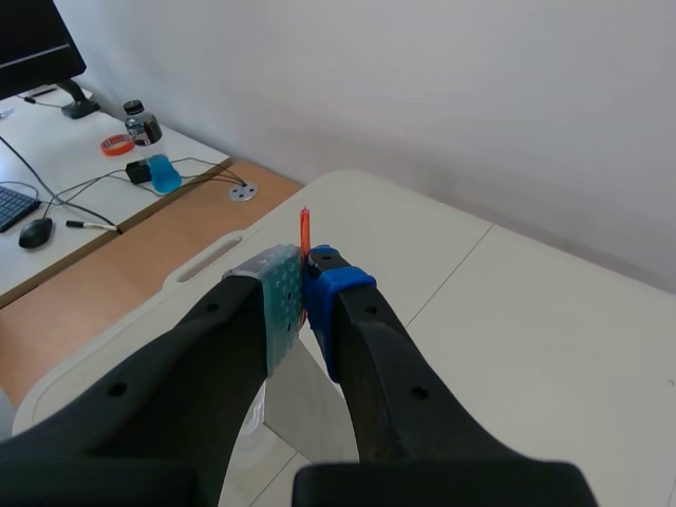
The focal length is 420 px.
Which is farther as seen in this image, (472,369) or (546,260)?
(546,260)

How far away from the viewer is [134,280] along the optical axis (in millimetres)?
839

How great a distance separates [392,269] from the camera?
504 millimetres

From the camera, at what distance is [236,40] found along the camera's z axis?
0.855 metres

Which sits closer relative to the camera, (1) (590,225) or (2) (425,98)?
(1) (590,225)

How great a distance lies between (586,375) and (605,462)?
0.078m

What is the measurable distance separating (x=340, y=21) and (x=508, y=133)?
1.065 ft

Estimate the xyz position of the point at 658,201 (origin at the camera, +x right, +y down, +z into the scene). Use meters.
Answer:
(0.401, -0.064, 0.521)

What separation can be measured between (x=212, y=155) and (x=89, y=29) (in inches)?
24.13

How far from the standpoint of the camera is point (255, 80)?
0.897 meters

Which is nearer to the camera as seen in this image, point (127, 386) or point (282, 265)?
point (127, 386)

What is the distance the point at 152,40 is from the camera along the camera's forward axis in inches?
41.73

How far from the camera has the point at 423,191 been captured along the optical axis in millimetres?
780

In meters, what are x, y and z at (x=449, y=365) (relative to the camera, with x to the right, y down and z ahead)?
(0.104, 0.114, 0.409)

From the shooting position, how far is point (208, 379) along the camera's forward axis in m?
0.080

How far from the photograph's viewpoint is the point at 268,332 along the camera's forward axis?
10.7 cm

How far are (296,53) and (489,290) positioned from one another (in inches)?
22.64
